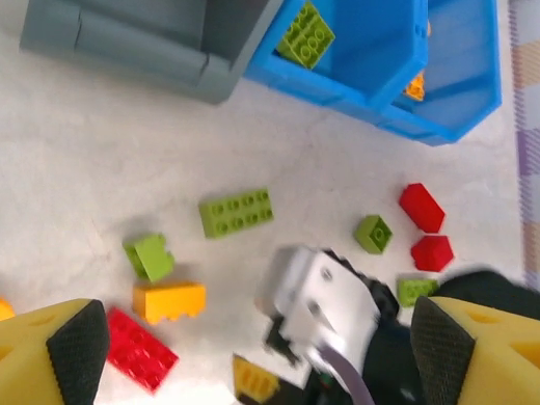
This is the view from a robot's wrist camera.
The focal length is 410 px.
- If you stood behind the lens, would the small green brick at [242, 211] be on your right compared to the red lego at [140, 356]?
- yes
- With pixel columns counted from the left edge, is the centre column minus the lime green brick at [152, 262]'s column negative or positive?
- positive
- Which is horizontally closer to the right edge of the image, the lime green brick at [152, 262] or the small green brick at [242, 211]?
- the small green brick
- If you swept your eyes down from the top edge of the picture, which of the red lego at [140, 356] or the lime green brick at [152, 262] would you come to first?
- the lime green brick
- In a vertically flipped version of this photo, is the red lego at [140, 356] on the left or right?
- left
